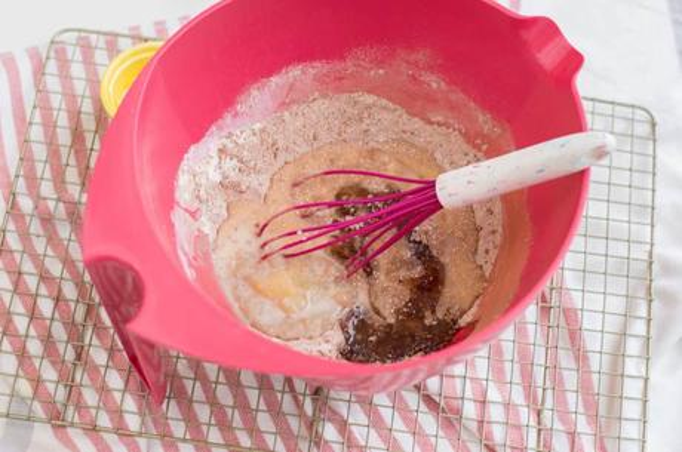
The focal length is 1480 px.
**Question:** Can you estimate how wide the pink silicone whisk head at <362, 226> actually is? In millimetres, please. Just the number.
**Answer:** 67

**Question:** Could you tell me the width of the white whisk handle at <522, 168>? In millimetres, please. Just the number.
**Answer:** 23

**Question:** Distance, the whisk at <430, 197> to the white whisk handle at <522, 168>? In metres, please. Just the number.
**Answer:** 0.086

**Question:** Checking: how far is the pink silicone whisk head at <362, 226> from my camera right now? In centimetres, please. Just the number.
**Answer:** 104.2

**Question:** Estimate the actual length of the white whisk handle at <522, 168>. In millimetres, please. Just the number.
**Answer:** 115

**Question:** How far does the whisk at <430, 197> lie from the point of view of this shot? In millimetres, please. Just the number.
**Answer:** 982

